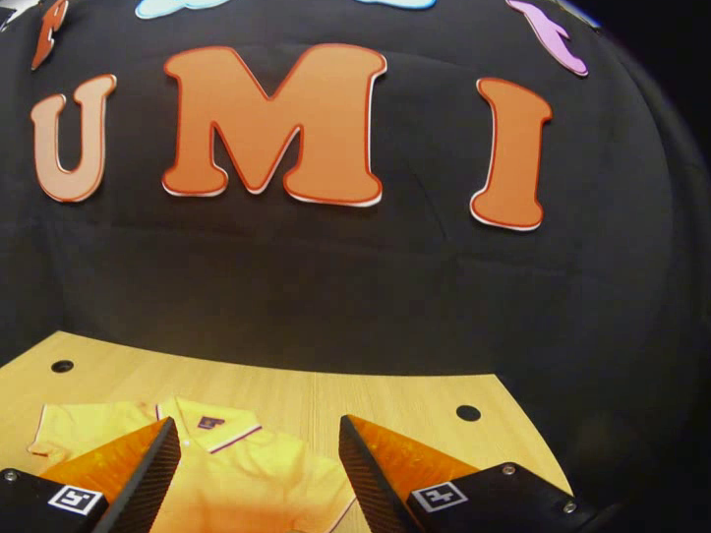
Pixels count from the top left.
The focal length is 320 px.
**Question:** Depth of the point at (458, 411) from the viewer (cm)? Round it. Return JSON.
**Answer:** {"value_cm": 52}

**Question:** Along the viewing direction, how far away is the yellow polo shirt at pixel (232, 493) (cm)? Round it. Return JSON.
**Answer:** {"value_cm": 27}

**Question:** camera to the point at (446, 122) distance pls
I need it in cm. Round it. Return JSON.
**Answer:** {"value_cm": 45}

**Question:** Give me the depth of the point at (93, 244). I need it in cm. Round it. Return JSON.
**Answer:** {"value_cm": 46}

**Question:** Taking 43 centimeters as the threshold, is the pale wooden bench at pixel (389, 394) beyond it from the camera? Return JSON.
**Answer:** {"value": true}

